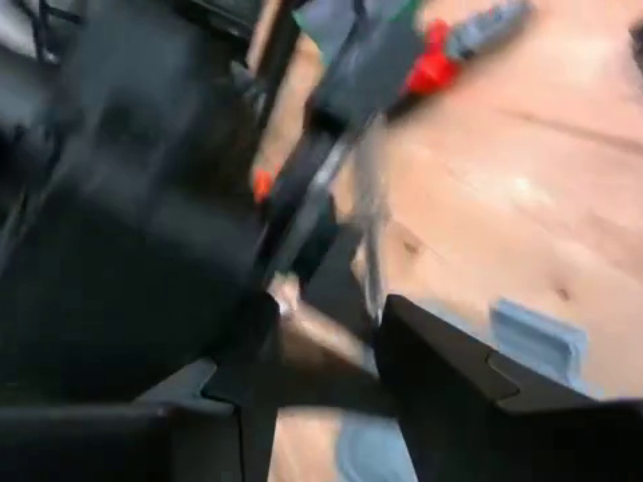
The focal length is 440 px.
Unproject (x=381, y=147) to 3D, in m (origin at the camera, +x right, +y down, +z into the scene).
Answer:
(0.046, -0.073, 0.344)

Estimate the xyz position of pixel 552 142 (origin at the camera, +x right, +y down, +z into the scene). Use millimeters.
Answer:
(115, -49, 222)

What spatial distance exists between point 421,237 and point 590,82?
4.81 inches

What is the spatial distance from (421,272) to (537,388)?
221mm

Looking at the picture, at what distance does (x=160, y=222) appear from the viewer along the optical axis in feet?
0.229

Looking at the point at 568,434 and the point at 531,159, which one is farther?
the point at 531,159

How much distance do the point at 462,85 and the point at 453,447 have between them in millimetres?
260

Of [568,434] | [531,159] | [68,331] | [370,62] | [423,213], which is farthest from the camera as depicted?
[423,213]

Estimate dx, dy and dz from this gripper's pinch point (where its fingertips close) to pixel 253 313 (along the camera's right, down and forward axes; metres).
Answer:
(-0.018, -0.004, -0.021)

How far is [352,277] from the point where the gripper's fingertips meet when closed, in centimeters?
2.5

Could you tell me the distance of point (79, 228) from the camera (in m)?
0.066

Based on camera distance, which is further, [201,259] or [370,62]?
[370,62]

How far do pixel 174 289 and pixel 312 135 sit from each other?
0.079 meters

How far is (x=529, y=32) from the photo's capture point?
0.805ft

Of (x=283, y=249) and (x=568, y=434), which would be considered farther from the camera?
(x=283, y=249)

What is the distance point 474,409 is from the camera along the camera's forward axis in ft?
0.207

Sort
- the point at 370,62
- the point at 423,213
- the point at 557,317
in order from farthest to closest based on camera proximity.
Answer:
the point at 423,213 > the point at 557,317 > the point at 370,62

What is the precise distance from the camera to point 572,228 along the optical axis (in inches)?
8.12

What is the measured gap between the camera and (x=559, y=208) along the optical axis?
21.4 centimetres

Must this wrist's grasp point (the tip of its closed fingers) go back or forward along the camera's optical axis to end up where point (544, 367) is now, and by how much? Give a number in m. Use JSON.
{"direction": "forward", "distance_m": 0.084}

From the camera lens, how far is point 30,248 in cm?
6.5

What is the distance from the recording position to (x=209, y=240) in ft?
0.243

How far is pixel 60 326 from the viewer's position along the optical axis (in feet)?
0.229

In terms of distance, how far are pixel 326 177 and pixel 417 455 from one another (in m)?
0.079

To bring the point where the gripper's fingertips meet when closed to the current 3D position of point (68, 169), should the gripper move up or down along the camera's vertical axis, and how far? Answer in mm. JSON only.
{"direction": "up", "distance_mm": 30}

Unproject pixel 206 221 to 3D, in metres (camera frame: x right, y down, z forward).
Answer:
(-0.020, -0.003, 0.074)
